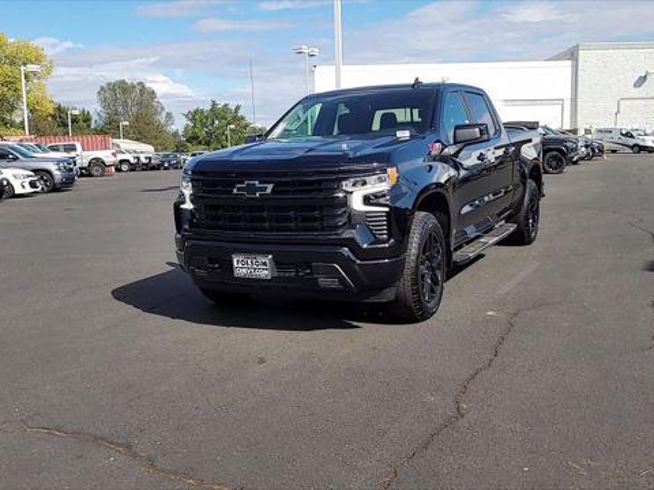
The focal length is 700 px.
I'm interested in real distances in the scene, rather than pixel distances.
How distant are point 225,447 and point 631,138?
45.7 m

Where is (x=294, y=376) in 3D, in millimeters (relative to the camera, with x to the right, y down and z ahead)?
(-209, 861, 4589)

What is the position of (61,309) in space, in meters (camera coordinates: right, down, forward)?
(-2.50, 0.61, 6.68)

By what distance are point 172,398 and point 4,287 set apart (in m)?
4.43

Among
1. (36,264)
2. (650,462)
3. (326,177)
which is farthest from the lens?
(36,264)

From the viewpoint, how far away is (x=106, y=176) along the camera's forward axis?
1572 inches

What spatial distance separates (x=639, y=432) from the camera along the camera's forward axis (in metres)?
3.62

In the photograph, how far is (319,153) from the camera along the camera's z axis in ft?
17.6

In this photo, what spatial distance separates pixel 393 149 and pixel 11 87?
6520cm

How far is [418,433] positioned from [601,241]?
273 inches

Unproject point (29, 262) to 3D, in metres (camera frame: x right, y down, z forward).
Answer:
(-4.03, 0.23, 9.57)

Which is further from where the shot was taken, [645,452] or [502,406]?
[502,406]

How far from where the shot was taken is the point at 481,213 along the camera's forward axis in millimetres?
7153

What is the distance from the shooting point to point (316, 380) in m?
4.50

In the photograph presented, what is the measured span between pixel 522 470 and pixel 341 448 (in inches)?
34.9

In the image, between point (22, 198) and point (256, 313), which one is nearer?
point (256, 313)

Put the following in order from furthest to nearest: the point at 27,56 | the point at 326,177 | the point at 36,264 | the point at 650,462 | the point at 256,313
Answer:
the point at 27,56 → the point at 36,264 → the point at 256,313 → the point at 326,177 → the point at 650,462

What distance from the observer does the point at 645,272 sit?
7481 mm

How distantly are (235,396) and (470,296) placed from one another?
10.1 feet

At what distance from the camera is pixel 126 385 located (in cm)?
452

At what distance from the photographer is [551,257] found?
28.0ft

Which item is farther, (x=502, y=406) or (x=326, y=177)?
(x=326, y=177)

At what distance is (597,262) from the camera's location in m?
8.16
